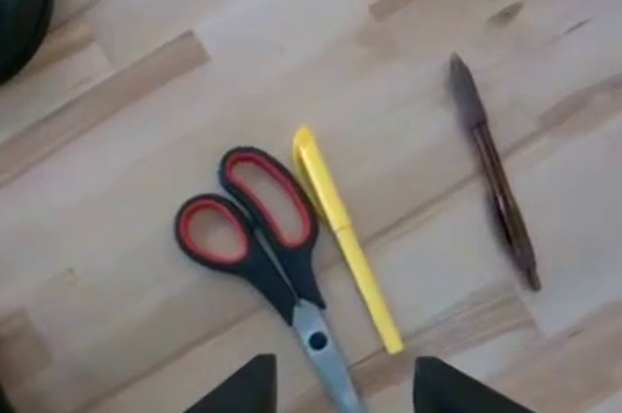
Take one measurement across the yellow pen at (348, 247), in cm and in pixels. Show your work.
Physical span ~ 13.6 cm
Edges: (296, 132), (397, 353)
Span in the image = sqrt((397 - 296)**2 + (353 - 132)**2) = 243 px
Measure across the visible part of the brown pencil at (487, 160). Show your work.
Physical span ~ 14.2 cm
Edges: (451, 56), (533, 289)
Span in the image = sqrt((533 - 451)**2 + (289 - 56)**2) = 247 px
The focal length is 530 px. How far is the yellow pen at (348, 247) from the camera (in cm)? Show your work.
Distance = focal length * physical span / span in the image = 530 * 13.6 / 243 = 29.7 cm
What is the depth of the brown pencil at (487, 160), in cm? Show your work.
Distance = focal length * physical span / span in the image = 530 * 14.2 / 247 = 30.5 cm
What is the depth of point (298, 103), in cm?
30.7
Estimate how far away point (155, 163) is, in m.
0.308
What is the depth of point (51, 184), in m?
0.310
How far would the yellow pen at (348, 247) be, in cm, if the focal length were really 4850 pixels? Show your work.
Distance = focal length * physical span / span in the image = 4850 * 13.6 / 243 = 271.4 cm
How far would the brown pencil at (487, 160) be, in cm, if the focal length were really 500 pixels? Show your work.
Distance = focal length * physical span / span in the image = 500 * 14.2 / 247 = 28.7 cm
